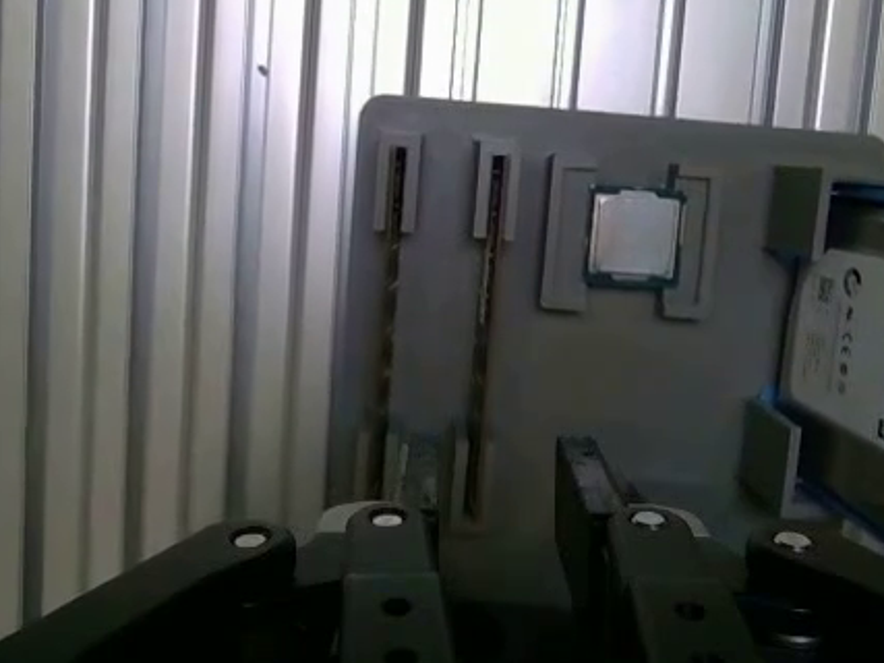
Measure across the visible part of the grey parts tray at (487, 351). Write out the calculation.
Actual size: about 17.1 cm
Edges: (341, 329), (776, 366)
Apparent size = sqrt((776 - 341)^2 + (366 - 329)^2) = 437 px
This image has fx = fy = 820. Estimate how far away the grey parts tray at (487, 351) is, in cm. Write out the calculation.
Depth = focal length * actual size / apparent size = 820 * 17.1 / 437 = 32.1 cm
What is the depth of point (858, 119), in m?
0.322
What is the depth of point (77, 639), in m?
0.084
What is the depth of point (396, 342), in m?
0.315
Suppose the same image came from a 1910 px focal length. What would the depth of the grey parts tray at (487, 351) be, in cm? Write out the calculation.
Depth = focal length * actual size / apparent size = 1910 * 17.1 / 437 = 74.7 cm
